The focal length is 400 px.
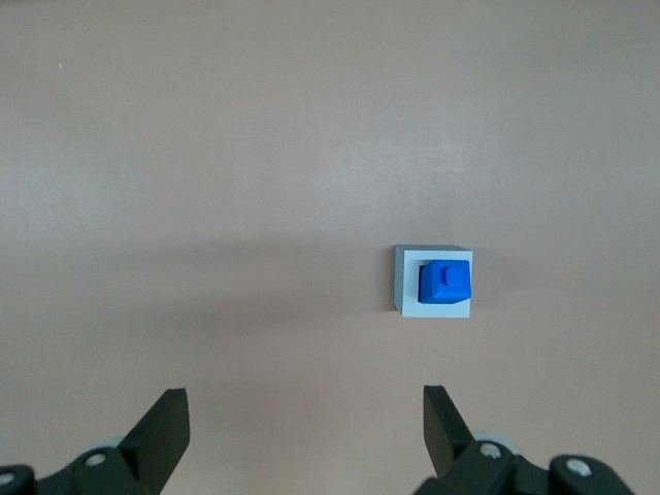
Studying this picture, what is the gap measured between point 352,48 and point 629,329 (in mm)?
607

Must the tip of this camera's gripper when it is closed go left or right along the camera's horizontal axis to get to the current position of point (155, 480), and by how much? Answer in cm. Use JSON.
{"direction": "left", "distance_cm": 4.6}

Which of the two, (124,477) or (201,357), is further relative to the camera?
(201,357)

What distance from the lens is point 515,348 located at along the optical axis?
0.620 m

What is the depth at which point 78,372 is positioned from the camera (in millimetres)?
621

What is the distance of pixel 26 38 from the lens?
0.570 meters

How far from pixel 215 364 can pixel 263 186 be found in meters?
0.288

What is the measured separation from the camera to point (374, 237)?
602 mm

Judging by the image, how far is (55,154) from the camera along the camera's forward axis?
1.925ft

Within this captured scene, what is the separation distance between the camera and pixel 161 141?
586mm

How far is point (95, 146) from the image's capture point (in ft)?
1.923

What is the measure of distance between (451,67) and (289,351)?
490 millimetres

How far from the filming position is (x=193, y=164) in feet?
1.935

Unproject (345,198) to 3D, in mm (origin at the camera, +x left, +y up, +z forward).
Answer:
(-17, 74, 596)

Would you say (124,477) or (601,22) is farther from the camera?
(601,22)

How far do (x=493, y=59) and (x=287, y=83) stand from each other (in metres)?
0.303

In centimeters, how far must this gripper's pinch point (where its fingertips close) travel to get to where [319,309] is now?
46.0

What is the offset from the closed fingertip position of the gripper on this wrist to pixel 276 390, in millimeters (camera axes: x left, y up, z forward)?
(81, -171, 471)

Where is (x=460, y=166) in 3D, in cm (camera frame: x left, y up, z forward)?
(-18.8, 12.2, 59.2)

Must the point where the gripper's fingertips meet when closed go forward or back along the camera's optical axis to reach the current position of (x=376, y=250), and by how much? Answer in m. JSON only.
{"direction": "forward", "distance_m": 0.449}

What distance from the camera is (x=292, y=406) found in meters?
0.629

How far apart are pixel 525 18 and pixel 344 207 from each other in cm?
37.9

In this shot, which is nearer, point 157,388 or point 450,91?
point 450,91

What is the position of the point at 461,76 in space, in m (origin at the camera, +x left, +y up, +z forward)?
(-0.186, 0.251, 0.578)

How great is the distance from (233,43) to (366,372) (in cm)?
53.3
